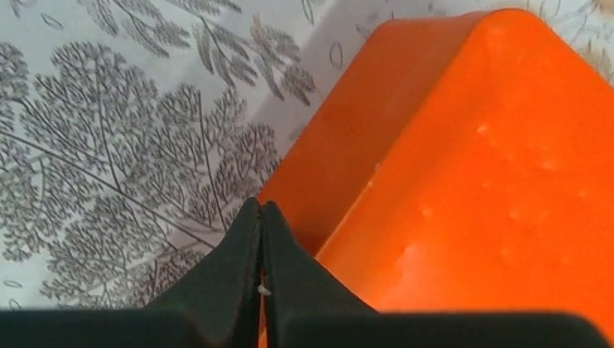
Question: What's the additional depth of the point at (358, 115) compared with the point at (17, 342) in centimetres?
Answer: 14.2

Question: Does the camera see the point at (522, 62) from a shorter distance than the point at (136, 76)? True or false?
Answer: True.

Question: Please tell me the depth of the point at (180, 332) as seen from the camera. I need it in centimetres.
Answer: 3.6

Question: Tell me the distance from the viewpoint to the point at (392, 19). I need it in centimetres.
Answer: 19.7

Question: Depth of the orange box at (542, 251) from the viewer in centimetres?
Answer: 16.9

